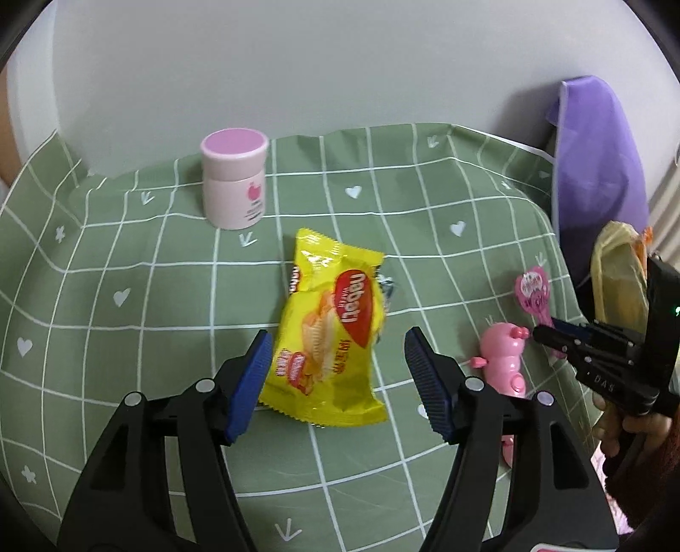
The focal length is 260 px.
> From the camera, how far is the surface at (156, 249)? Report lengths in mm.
~162 millimeters
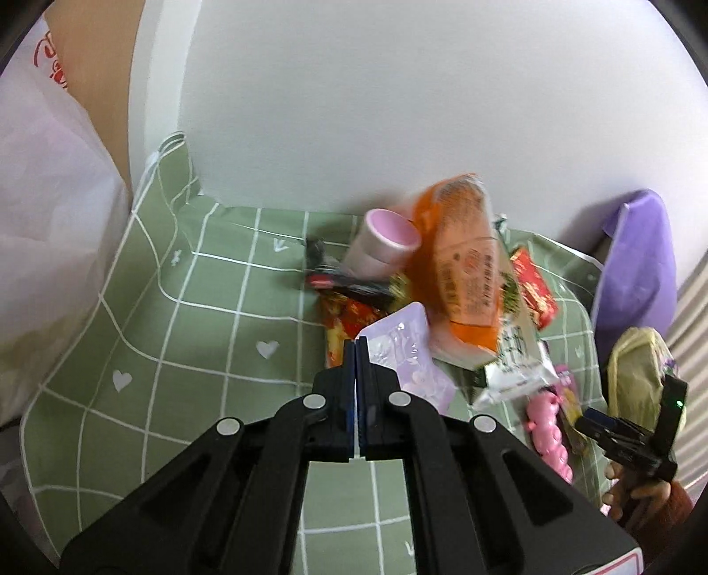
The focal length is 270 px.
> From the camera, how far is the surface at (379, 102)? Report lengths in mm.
~189 millimeters
